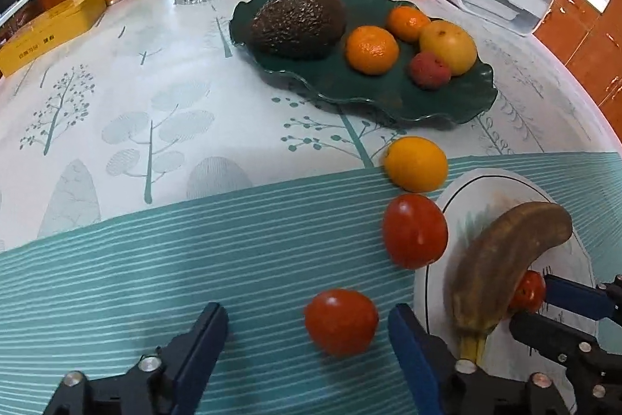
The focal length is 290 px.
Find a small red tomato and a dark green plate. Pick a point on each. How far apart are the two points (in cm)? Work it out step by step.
Small red tomato: pixel (340, 322), depth ≈ 10.5 cm
Dark green plate: pixel (352, 91), depth ≈ 17.3 cm
Gap across the image ≈ 13.1 cm
Depth gap = 17.3 - 10.5 = 6.8 cm
Straight-line distance = √(gap across the image² + depth gap²) = √(13.1² + 6.8²) = 14.8 cm
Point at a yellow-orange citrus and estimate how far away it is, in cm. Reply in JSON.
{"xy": [416, 164], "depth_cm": 13.8}
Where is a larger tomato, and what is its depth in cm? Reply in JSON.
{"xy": [413, 230], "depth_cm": 12.1}
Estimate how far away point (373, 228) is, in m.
0.147
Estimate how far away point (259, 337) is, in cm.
12.1
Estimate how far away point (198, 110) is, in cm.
16.9
